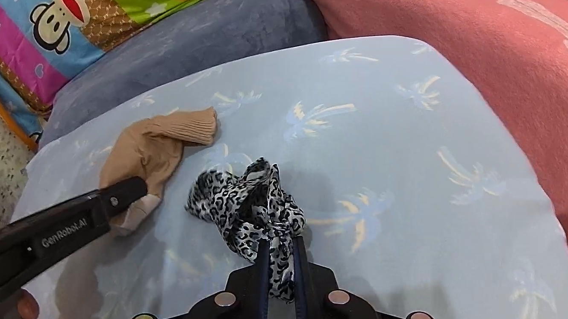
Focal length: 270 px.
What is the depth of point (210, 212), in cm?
14.6
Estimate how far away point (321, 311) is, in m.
0.072
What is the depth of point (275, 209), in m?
0.127
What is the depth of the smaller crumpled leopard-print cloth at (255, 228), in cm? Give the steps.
Physical size ≈ 4.1 cm
Edges: (232, 251), (289, 195)
Apparent size = √((289 − 232)² + (251 − 195)²) = 80 px
Distance from the camera = focal length × physical size ÷ apparent size = 270 × 4.1 ÷ 80 = 13.8 cm
